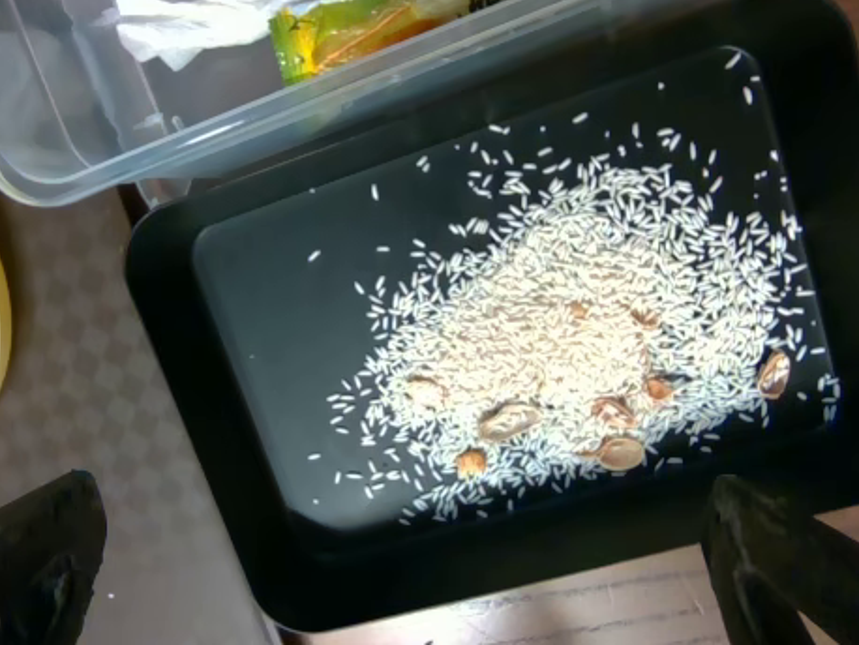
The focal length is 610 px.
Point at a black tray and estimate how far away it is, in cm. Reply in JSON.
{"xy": [340, 570], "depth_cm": 28.6}
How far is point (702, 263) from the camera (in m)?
0.250
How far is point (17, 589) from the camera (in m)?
0.076
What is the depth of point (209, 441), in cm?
25.6
